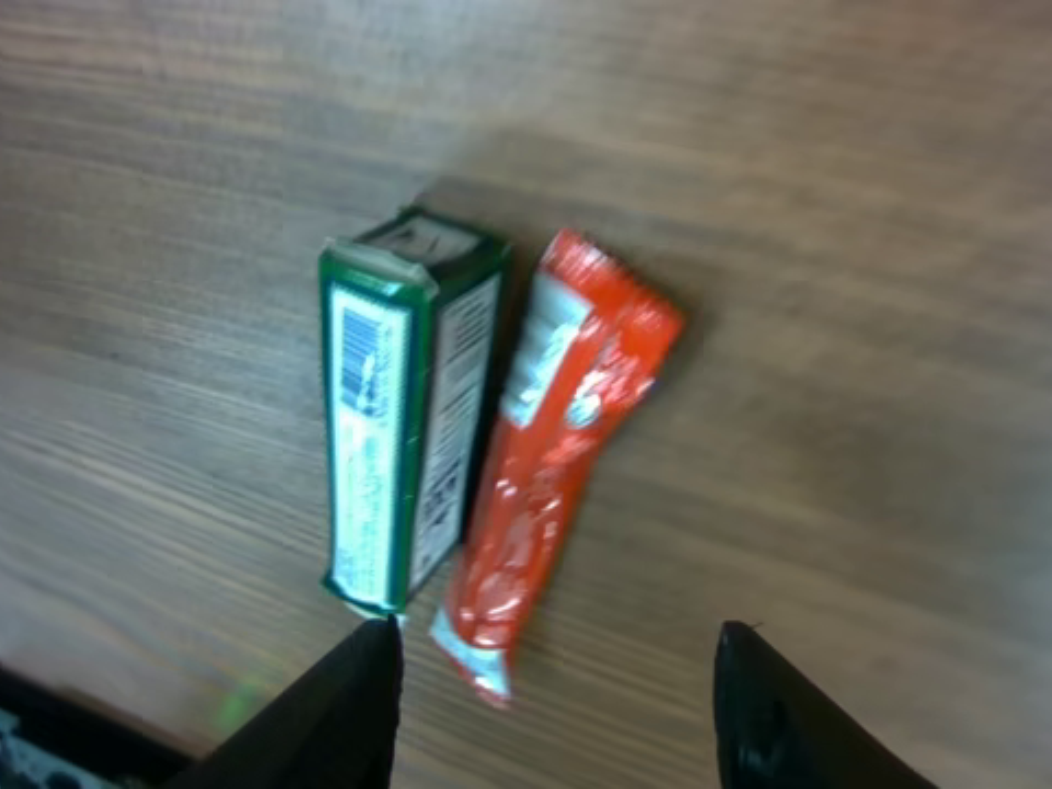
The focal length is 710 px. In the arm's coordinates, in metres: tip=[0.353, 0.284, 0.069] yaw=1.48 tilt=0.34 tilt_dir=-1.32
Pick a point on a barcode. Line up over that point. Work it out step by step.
Barcode: at (559, 307)
Where the gripper would land: (672, 374)
Gap right in the picture ≈ -0.024 m
Gap up in the picture ≈ 0.016 m
Picture right, in the arm's axes = (cos(yaw), sin(yaw)) = (cos(1.48), sin(1.48)) = (0.091, 0.996)
Picture up, in the arm's axes = (-sin(yaw), cos(yaw)) = (-0.996, 0.091)
Move = gap right × picture right + gap up × picture up = -0.024 × (0.091, 0.996) + 0.016 × (-0.996, 0.091) = (-0.018, -0.022) m
Goal = tip + move = (0.353, 0.284) + (-0.018, -0.022) = (0.335, 0.262) m
Length of the move = √((-0.018)² + (-0.022)²) = 0.028 m
Lined up before the move (within 0.02 m)? 0.028 ≥ 0.02, so no
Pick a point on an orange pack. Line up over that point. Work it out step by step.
Orange pack: at (599, 325)
Where the gripper would land: (672, 374)
Gap right in the picture ≈ -0.014 m
Gap up in the picture ≈ 0.015 m
Picture right, in the arm's axes = (cos(yaw), sin(yaw)) = (cos(1.48), sin(1.48)) = (0.091, 0.996)
Picture up, in the arm's axes = (-sin(yaw), cos(yaw)) = (-0.996, 0.091)
Move = gap right × picture right + gap up × picture up = -0.014 × (0.091, 0.996) + 0.015 × (-0.996, 0.091) = (-0.016, -0.013) m
Goal = tip + move = (0.353, 0.284) + (-0.016, -0.013) = (0.337, 0.271) m
Length of the move = √((-0.016)² + (-0.013)²) = 0.021 m
Lined up before the move (within 0.02 m)? 0.021 ≥ 0.02, so no
